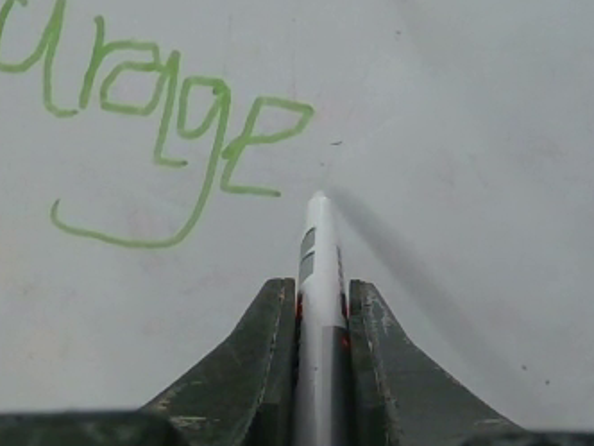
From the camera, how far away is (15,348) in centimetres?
26.9

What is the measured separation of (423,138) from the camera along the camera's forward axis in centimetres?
20.0

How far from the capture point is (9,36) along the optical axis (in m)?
0.225

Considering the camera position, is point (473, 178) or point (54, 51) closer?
point (473, 178)

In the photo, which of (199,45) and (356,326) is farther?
(199,45)

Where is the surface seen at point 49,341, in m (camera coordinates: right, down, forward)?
(-0.091, 0.043, 0.264)

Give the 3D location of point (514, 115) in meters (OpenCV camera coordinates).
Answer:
(0.060, -0.029, 0.190)

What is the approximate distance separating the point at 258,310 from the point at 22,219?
0.503 ft

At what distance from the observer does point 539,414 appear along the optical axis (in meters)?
0.220

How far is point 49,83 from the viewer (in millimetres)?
228

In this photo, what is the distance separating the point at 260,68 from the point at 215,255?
6.4cm

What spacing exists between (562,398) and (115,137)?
0.537 feet

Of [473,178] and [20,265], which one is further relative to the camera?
[20,265]

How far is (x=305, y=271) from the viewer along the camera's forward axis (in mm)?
151

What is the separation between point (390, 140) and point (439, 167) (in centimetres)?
1.6

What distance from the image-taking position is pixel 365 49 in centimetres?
19.5

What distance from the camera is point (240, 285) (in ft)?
0.770
